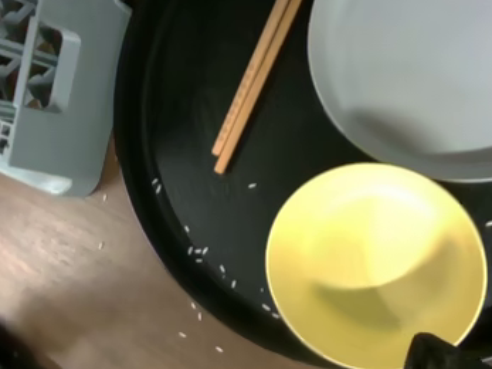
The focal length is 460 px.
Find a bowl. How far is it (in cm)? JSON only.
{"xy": [377, 266], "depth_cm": 30.5}
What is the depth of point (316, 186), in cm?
28.6
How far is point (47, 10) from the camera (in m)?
0.34
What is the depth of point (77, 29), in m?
0.36
